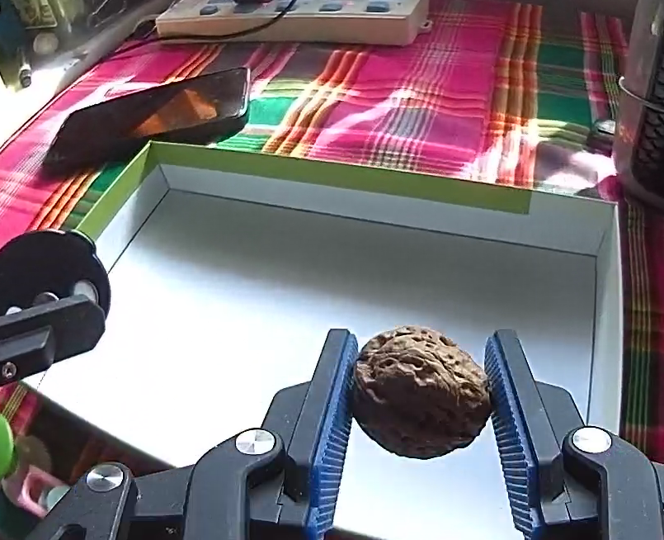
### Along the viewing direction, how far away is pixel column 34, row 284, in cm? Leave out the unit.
14.7

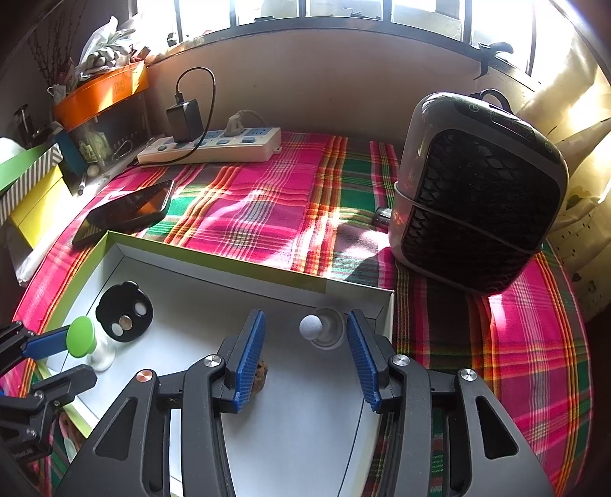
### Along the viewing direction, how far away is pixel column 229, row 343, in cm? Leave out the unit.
9.0

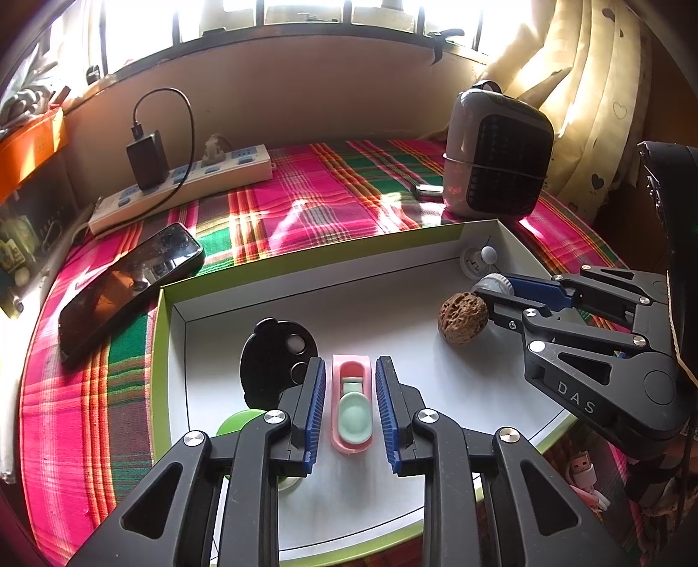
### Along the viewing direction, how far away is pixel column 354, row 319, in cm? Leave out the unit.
16.1

